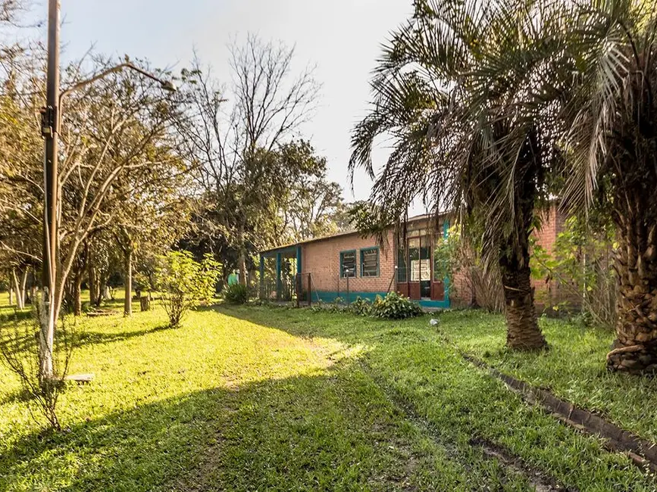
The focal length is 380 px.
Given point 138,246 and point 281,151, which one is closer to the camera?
point 138,246

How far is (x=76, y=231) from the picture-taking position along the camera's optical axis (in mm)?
7244

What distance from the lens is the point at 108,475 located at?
3.07 meters

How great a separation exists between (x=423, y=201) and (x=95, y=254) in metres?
13.7

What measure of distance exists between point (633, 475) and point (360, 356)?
4.55 meters

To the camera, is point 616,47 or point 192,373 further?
point 192,373

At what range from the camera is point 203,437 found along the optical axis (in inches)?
148

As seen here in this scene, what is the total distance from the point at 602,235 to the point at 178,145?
36.0 feet

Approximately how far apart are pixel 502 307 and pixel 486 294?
465 centimetres

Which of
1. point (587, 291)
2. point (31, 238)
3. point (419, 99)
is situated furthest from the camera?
point (31, 238)

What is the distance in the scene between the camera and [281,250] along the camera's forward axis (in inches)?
894

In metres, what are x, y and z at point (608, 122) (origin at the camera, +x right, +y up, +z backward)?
(2.54, 1.12, -3.50)

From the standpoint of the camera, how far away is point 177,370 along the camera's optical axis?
643cm

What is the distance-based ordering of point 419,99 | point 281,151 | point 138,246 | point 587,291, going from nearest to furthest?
point 419,99 → point 587,291 → point 138,246 → point 281,151

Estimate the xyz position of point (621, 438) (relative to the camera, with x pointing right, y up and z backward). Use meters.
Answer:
(2.50, -1.65, -3.30)

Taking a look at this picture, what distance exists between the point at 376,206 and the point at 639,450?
4.46 meters

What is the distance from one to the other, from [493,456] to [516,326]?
10.7ft

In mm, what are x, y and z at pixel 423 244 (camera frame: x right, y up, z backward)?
(3613, 44, -14490)

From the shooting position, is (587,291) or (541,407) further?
(587,291)

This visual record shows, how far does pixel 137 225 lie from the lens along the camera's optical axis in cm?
1063

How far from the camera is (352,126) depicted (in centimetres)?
638

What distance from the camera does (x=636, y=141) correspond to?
4.21 metres

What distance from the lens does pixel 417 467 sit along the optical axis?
313cm
